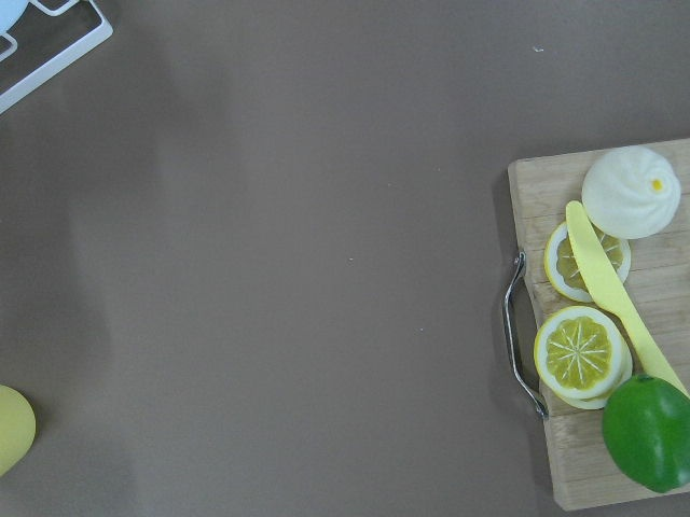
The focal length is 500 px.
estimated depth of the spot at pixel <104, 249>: 13.6 inches
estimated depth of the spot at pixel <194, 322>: 13.6 inches
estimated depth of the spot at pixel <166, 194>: 13.7 inches
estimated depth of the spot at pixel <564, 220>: 13.3 inches
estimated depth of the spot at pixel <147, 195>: 13.6 inches
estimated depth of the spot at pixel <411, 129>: 13.9 inches
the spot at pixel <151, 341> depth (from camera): 13.5 inches
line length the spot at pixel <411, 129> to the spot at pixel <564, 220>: 4.8 inches
